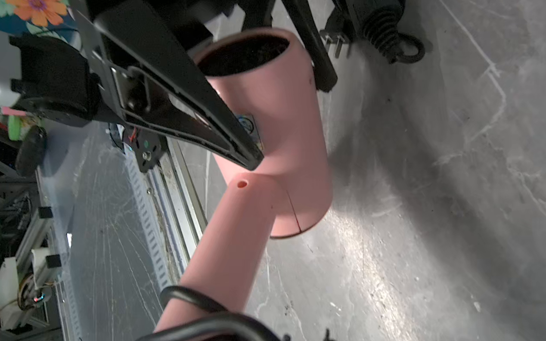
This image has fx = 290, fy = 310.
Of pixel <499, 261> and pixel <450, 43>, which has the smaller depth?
pixel <499, 261>
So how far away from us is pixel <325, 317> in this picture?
255 mm
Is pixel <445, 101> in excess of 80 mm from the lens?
yep
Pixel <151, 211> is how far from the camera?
452 mm
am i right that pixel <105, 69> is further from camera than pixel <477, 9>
nope
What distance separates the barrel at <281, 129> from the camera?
167 mm
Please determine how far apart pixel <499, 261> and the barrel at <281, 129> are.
163 mm
